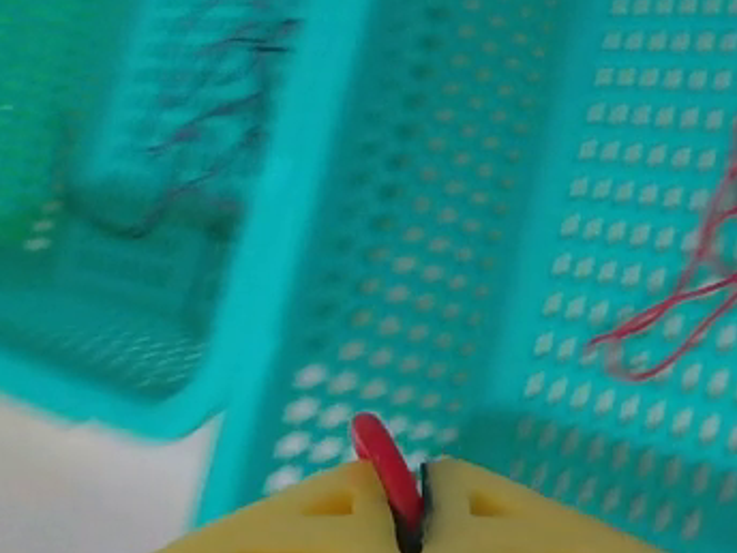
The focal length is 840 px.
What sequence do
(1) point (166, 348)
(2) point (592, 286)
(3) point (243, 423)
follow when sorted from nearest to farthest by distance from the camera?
(3) point (243, 423), (2) point (592, 286), (1) point (166, 348)

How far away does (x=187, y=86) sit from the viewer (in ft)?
1.461

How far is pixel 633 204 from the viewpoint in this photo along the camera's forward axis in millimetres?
299

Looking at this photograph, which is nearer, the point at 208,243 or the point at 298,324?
the point at 298,324

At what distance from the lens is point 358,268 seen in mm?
270

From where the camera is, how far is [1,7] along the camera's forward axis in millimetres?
426

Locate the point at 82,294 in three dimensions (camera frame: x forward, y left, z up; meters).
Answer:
(0.440, 0.146, -0.009)

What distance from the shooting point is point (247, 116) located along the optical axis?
41.6 cm

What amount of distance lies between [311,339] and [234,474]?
0.045 meters

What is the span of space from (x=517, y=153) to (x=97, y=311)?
8.52 inches

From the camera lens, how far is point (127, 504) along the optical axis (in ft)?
1.351

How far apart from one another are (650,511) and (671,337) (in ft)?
0.187

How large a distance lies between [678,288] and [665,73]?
0.081 metres

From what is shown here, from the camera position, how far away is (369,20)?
259mm

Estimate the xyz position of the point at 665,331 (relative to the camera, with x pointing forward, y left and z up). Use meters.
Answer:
(0.285, -0.101, -0.018)

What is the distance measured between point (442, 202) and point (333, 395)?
7.6 cm

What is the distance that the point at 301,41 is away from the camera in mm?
268

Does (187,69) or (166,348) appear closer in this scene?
(166,348)

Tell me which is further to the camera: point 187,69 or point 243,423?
point 187,69

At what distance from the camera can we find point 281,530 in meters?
0.077

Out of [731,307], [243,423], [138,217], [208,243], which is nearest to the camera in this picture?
[243,423]

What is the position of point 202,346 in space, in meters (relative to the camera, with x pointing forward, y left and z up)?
(0.362, 0.070, -0.029)

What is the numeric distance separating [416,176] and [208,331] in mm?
149
